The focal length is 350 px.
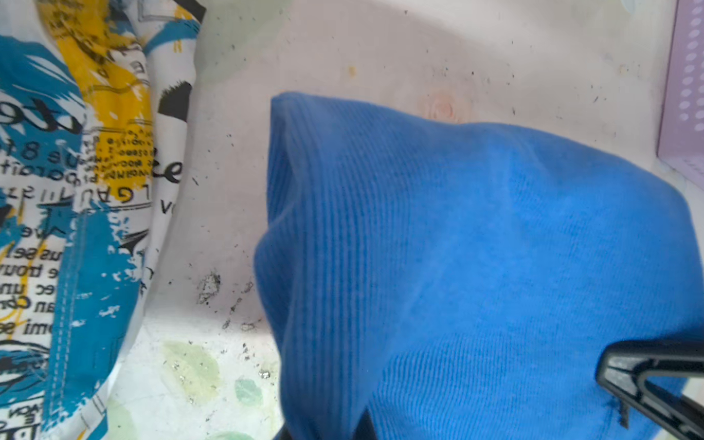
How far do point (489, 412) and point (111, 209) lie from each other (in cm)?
17.6

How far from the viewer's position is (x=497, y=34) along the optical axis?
31.7 centimetres

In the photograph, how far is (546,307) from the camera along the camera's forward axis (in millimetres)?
147

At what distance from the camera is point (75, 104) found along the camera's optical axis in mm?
144

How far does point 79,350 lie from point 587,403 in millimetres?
225

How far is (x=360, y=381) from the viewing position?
2.84 inches

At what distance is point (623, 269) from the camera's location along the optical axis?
15.3 cm

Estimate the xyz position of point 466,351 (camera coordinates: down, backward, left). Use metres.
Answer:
(0.045, -0.133, -0.042)

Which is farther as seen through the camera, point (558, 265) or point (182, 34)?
point (182, 34)

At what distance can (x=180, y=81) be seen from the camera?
0.170m

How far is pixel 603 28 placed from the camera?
0.397 metres

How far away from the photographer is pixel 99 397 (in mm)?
162

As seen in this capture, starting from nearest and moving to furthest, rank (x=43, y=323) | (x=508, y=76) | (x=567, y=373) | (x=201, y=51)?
(x=43, y=323)
(x=567, y=373)
(x=201, y=51)
(x=508, y=76)

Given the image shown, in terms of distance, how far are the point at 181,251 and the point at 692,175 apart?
0.615 metres

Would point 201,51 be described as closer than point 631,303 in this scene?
No

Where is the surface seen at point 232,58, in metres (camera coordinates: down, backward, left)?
(-0.094, -0.206, 0.075)

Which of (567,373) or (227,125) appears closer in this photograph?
(567,373)

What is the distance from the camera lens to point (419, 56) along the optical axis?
0.276 m

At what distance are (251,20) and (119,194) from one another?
0.130m

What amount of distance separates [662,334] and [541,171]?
83 millimetres

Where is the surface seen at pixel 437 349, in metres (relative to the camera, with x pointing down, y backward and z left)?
(0.041, -0.124, -0.029)

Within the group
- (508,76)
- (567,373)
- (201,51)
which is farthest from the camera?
(508,76)

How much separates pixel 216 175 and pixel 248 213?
1.15 inches
